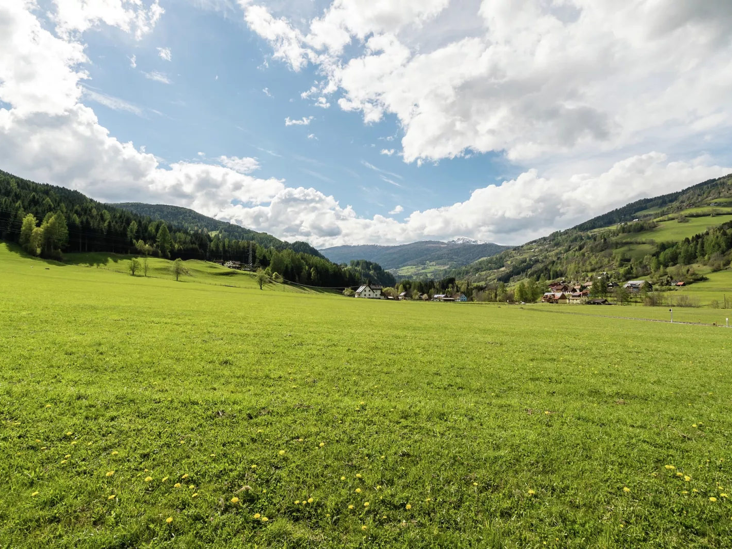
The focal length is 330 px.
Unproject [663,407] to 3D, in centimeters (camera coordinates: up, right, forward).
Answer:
(-537, 1188, 1323)

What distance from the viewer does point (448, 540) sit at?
622 centimetres

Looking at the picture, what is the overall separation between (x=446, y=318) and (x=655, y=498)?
40115 mm

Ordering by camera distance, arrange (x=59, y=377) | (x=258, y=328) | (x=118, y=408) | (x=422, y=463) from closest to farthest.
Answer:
(x=422, y=463) → (x=118, y=408) → (x=59, y=377) → (x=258, y=328)

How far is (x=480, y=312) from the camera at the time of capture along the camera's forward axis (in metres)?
73.1

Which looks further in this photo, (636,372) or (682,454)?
(636,372)

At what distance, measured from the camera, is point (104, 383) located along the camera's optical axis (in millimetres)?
12228

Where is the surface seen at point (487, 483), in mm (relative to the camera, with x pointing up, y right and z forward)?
(-4989, 2875, 7876)

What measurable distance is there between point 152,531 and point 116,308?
97.1ft

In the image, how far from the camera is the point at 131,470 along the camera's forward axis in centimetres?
761

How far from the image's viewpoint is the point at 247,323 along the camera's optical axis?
91.2 feet

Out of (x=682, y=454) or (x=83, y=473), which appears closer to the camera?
(x=83, y=473)

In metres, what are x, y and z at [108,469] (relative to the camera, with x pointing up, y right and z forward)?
(-4.44, -5.83, 7.58)

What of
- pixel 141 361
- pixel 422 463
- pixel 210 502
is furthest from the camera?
pixel 141 361

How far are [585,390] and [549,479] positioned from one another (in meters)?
8.70

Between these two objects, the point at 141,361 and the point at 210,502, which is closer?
the point at 210,502

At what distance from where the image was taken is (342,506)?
693cm

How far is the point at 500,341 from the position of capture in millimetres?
27052

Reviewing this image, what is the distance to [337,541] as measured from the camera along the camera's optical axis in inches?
241

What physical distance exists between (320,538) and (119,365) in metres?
12.7

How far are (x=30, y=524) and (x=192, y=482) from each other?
260 centimetres

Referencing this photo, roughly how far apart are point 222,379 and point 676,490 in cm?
1456

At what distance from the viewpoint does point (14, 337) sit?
16.7m
